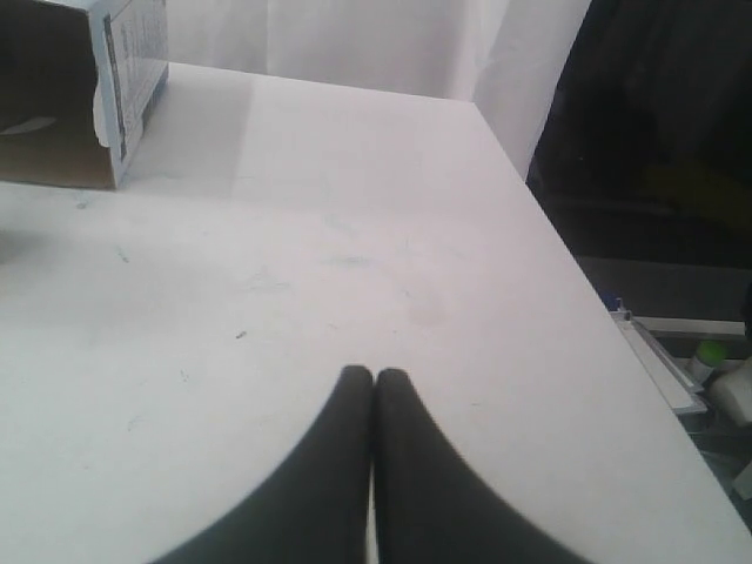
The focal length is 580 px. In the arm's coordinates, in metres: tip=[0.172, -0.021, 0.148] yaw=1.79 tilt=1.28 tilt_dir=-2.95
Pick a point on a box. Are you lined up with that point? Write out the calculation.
Box: pixel (118, 84)
Spot straight below the gripper: below the picture
Gap right in the picture ≈ -0.177 m
Gap up in the picture ≈ 0.338 m
Picture right, in the arm's axes = (cos(yaw), sin(yaw)) = (cos(1.79), sin(1.79)) = (-0.217, 0.976)
Picture up, in the arm's axes = (-sin(yaw), cos(yaw)) = (-0.976, -0.217)
Move = gap right * picture right + gap up * picture up = -0.177 * (-0.217, 0.976) + 0.338 * (-0.976, -0.217) = (-0.291, -0.246) m
Target = tip + move = (0.172, -0.021) + (-0.291, -0.246) = (-0.119, -0.267) m
Length of the move = sqrt((-0.291)^2 + (-0.246)^2) = 0.381 m
Lined up (within 0.02 m)? 0.381 >= 0.02, so no
